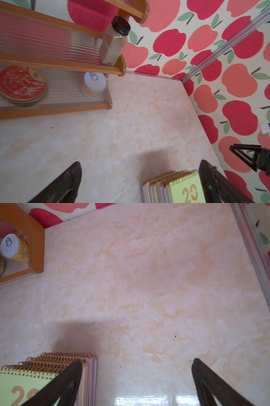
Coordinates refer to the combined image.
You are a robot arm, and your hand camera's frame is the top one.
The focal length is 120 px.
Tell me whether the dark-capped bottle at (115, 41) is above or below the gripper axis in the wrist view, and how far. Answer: 3 in up
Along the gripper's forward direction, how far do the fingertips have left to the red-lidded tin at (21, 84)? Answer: Roughly 8 in
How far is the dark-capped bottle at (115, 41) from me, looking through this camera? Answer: Roughly 10 in
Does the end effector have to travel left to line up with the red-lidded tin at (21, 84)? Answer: Yes
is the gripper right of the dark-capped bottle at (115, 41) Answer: Yes
